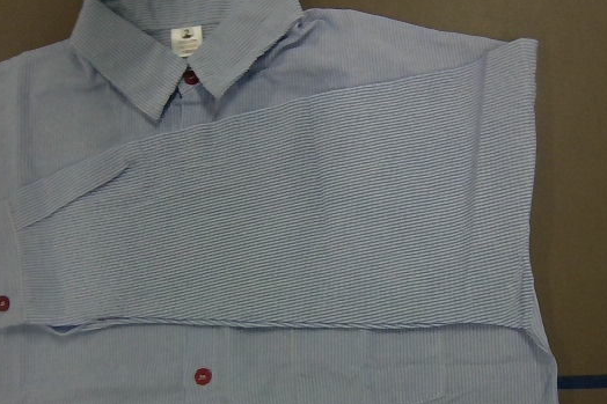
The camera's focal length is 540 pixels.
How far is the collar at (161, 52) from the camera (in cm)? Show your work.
Physical size ≈ 15.3 cm
Edge pixels: (88, 59), (274, 42)
Size in pixels = √((274 - 88)² + (59 - 42)²) = 187 px
Depth = focal length × physical size / size in pixels = 540 × 15.3 / 187 = 44.2 cm
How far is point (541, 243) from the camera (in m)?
0.411
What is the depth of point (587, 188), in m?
0.412
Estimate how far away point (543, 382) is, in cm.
39.8
